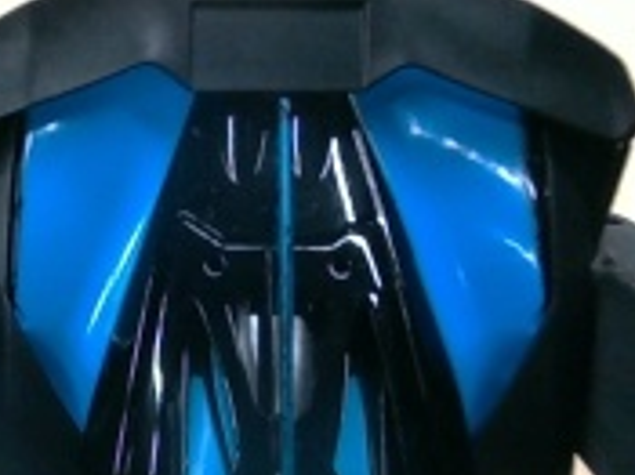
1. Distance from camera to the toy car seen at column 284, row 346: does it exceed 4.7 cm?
yes
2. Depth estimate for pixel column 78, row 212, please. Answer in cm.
7.0 cm, roughly.
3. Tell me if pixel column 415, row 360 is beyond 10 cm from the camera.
no
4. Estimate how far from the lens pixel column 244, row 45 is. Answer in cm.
Close to 7.4 cm.
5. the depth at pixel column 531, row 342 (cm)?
Looks like 7.4 cm.
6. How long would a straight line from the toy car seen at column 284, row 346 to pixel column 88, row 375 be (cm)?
Looks like 1.8 cm.
